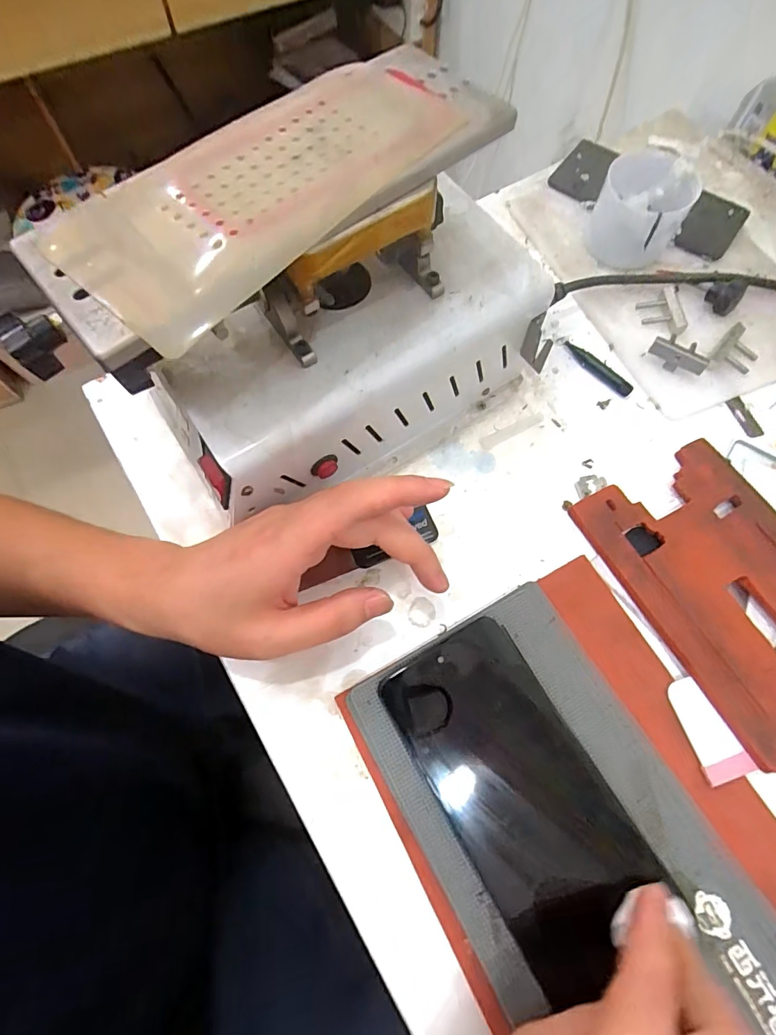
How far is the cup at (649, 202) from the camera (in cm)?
34.7
